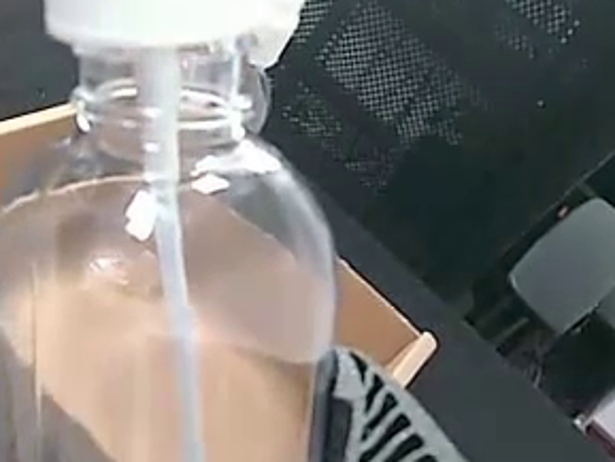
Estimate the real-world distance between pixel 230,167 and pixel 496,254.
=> 547 millimetres
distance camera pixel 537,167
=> 598 millimetres
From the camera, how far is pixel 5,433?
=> 104 millimetres
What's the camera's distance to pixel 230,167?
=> 101 millimetres
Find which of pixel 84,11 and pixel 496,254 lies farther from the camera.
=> Pixel 496,254
